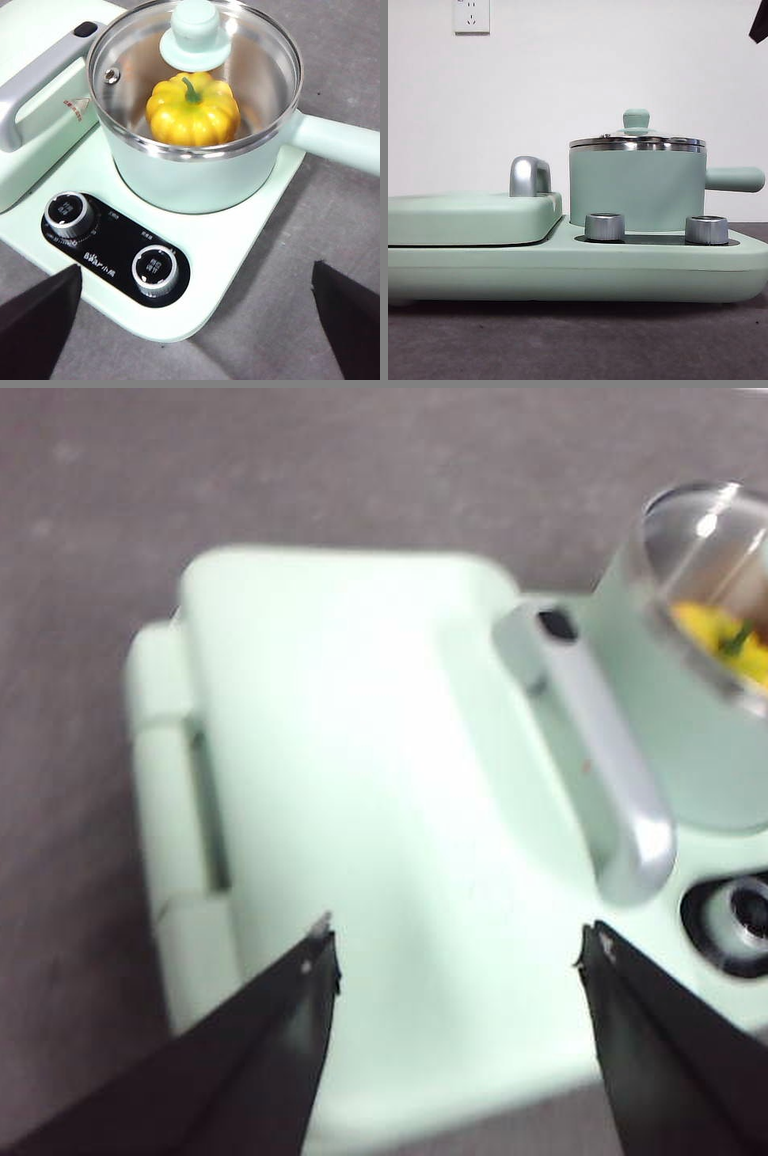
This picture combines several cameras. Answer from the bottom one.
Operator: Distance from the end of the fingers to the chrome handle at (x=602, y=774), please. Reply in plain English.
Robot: It's 169 millimeters.
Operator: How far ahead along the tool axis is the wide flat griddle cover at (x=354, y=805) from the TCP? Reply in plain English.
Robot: The wide flat griddle cover at (x=354, y=805) is 148 millimeters ahead.
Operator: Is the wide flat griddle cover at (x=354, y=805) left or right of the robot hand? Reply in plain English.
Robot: Going by the photo, left.
